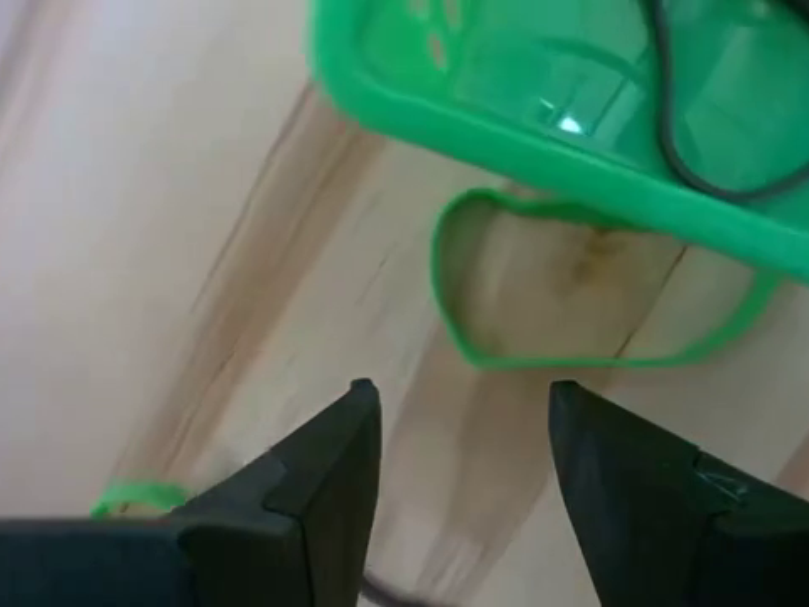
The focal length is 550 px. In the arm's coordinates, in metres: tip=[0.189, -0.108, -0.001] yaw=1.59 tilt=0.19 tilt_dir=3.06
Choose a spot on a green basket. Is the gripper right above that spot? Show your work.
Green basket: at (501, 81)
Going straight down, the gripper lands at: (462, 385)
Gap right in the picture: about 0.006 m
Gap up in the picture: about 0.063 m
Picture right, in the arm's axes = (cos(yaw), sin(yaw)) = (cos(1.59), sin(1.59)) = (-0.019, 1.000)
Picture up, in the arm's axes = (-sin(yaw), cos(yaw)) = (-1.000, -0.019)
Move = gap right * picture right + gap up * picture up = 0.006 * (-0.019, 1.000) + 0.063 * (-1.000, -0.019) = (-0.063, 0.005) m
New position = tip + move = (0.189, -0.108) + (-0.063, 0.005) = (0.126, -0.103) m
Distance to move = sqrt((-0.063)^2 + 0.005^2) = 0.063 m
Lined up (within 0.02 m)? 0.063 >= 0.02, so no
